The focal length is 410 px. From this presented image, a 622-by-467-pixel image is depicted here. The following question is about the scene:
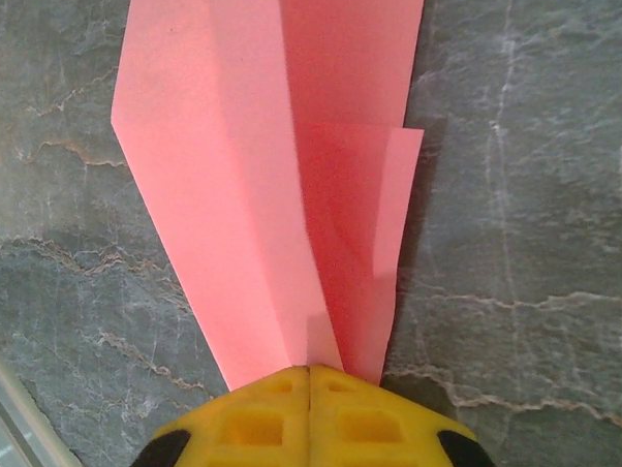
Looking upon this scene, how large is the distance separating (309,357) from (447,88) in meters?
0.065

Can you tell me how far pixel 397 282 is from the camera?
85mm

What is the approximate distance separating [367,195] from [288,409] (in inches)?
1.74

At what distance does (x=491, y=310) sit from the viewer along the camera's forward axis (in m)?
0.074

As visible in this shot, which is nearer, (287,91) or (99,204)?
(287,91)

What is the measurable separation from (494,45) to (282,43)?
0.155 feet

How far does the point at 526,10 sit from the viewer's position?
0.234 ft

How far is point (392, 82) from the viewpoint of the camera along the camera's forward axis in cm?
8.3

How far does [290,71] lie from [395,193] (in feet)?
0.127

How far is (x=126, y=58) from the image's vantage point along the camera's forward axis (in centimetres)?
13.4

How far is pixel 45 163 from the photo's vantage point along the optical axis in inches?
6.62

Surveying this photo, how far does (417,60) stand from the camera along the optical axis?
0.082 metres

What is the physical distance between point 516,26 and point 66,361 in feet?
0.598

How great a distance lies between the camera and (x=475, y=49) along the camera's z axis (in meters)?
0.076

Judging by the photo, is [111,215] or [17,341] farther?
[17,341]

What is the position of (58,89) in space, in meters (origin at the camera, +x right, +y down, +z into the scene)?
(-0.102, -0.058, 0.162)

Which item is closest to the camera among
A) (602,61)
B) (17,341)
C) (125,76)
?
(602,61)

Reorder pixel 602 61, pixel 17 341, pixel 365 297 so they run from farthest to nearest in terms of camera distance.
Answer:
pixel 17 341 > pixel 365 297 > pixel 602 61

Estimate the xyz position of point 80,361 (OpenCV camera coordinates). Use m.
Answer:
(-0.088, 0.049, 0.153)

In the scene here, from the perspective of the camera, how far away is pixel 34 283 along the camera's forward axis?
17.4cm

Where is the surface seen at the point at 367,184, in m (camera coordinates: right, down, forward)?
(0.012, -0.010, 0.085)

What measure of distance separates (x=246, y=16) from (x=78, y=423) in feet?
0.514
